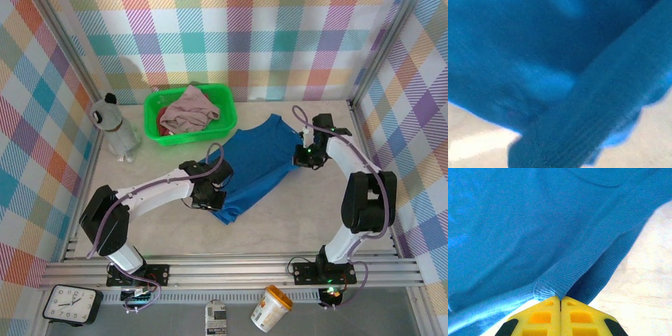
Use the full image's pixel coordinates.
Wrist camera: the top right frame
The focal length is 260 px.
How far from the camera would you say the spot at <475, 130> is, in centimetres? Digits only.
15.2

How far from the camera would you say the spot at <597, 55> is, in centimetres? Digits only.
15.7

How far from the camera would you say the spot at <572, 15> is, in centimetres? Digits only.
14.8

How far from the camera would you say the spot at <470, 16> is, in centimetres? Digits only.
13.5

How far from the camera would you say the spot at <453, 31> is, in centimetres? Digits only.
13.5

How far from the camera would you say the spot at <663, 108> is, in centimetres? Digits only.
18.0

